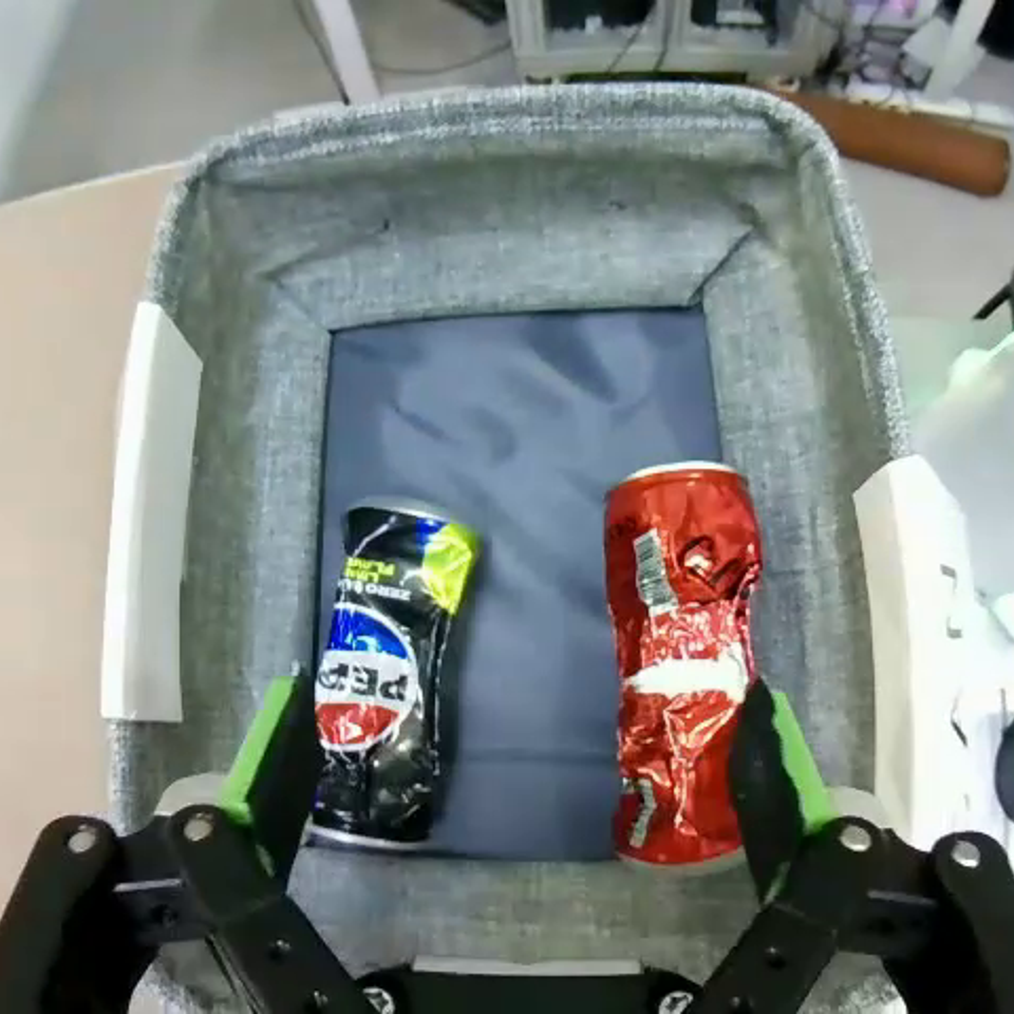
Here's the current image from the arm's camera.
direct distance the crushed red can @ (679, 658)–the Pepsi can @ (387, 668) (millimetres) ... 92
the crushed red can @ (679, 658) width (real) (millimetres) ... 44
